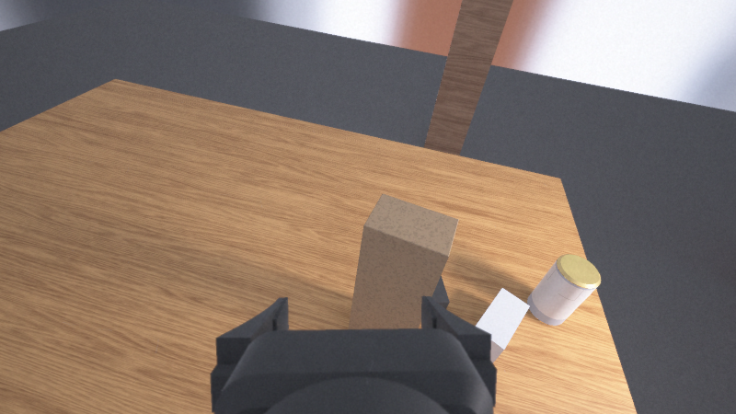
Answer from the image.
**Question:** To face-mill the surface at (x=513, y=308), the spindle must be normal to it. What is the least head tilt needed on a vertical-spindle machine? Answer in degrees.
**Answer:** 0 degrees

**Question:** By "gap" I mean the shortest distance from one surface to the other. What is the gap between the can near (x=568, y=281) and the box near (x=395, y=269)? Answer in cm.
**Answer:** 21.1 centimetres

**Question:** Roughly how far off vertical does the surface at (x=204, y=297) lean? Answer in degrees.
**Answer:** 90 degrees

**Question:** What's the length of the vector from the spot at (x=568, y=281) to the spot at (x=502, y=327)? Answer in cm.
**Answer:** 12.2 centimetres

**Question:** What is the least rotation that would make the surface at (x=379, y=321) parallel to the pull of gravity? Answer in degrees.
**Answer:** 0 degrees

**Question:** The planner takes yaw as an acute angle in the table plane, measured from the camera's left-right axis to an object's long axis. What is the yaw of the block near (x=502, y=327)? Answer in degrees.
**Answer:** 48 degrees

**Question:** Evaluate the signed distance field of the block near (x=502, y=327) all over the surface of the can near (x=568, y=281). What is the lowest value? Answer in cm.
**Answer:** 3.4 centimetres

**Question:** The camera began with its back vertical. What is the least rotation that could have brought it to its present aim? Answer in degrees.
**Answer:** 42 degrees

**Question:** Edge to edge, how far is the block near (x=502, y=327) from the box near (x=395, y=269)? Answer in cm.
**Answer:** 8.2 centimetres

